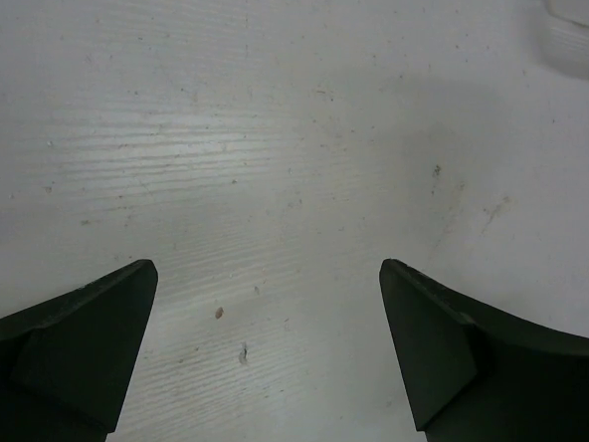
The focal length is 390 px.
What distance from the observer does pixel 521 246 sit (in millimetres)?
369

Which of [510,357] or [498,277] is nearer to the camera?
[510,357]

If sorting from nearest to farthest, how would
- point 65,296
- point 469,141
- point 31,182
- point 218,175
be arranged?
1. point 65,296
2. point 31,182
3. point 218,175
4. point 469,141

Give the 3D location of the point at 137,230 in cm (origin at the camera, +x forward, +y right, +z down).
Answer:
(18.0, -7.4, 0.4)

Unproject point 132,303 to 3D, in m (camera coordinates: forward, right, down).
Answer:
(0.127, -0.054, 0.028)

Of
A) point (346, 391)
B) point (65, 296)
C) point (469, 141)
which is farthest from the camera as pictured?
point (469, 141)

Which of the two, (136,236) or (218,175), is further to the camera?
(218,175)

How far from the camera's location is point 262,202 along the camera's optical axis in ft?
0.714

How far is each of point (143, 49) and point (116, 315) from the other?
133 millimetres

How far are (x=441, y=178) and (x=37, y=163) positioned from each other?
0.877ft

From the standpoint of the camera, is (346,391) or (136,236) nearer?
(136,236)

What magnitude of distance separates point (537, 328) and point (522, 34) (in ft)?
1.310

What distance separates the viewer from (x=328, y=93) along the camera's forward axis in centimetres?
24.7

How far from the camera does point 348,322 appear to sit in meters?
0.250

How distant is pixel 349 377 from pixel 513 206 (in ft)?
0.761

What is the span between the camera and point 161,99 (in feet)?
0.619

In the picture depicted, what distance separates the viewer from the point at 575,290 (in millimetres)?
427

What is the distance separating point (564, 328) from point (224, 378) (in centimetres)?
38.2

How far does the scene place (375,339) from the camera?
262 millimetres

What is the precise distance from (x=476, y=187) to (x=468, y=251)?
55 mm

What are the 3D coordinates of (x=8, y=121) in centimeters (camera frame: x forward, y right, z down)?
(15.3, -11.8, -4.1)

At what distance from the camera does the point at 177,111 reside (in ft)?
0.633

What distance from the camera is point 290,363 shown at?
22.4cm
